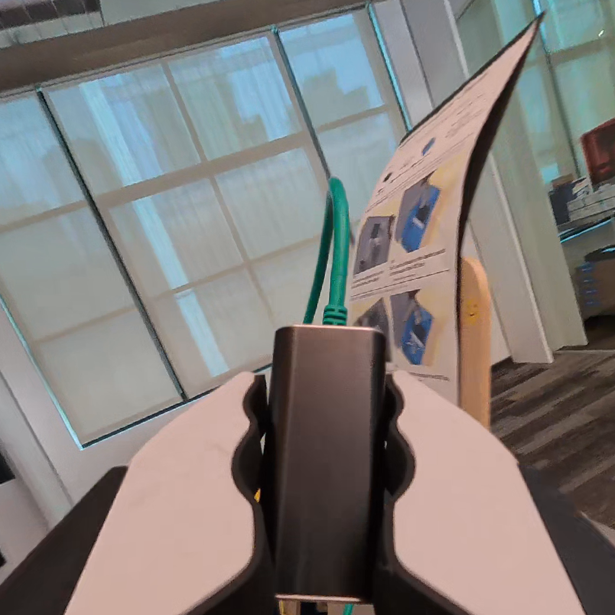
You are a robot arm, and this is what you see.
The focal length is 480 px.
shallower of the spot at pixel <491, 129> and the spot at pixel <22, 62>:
spot at pixel <491, 129>
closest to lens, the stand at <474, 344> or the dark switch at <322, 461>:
dark switch
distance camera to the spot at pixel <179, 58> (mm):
3445
